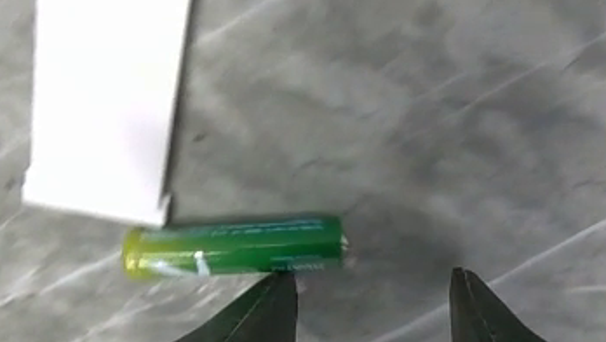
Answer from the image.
How far does the slim green battery lie from the point of view of this shot? I need it in inches. Digits only.
5.4
What would the slim green battery measure tip to tip? I need it in inches. Digits only.
1.8
